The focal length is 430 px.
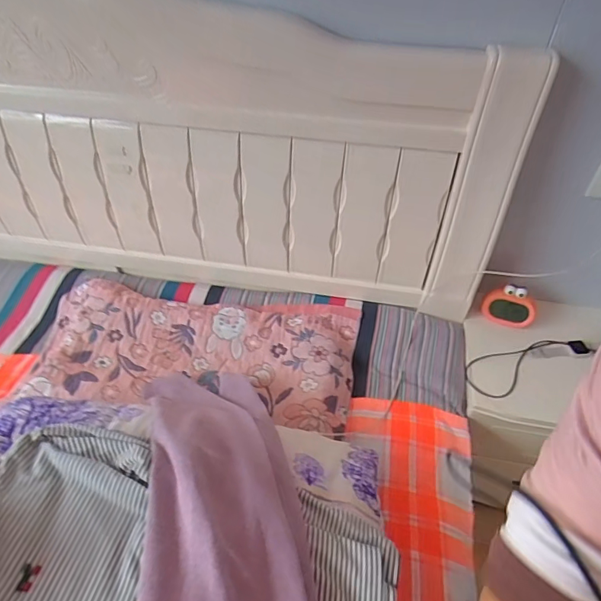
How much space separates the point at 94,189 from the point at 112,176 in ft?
0.20

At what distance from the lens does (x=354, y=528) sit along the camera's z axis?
581 mm

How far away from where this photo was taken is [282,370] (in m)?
0.92

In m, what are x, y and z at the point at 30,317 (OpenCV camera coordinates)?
(-0.634, 0.040, 1.012)

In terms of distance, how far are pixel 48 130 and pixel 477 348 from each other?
1011mm

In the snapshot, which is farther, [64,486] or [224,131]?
[224,131]

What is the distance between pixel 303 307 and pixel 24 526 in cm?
65.5

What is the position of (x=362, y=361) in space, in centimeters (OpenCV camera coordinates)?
(14.1, 13.8, 97.9)

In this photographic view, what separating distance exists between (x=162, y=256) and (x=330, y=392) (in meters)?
0.50

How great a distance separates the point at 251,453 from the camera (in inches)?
24.14

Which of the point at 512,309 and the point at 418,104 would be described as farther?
the point at 512,309

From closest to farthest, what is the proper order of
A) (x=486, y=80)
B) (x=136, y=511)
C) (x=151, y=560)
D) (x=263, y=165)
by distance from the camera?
(x=151, y=560), (x=136, y=511), (x=486, y=80), (x=263, y=165)

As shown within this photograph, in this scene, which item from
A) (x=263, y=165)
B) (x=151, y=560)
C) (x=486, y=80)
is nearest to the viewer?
(x=151, y=560)

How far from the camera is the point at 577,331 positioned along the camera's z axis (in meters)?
1.01

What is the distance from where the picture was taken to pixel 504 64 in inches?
28.12

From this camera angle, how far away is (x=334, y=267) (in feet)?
3.22

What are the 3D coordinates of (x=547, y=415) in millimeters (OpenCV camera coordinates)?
(488, 226, 849)

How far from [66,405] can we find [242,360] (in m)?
0.35

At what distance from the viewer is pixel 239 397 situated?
2.576 ft

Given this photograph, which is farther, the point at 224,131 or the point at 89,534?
the point at 224,131

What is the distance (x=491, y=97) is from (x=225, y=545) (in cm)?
84.2

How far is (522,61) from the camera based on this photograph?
0.72 metres

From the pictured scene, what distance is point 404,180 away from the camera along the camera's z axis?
828 mm
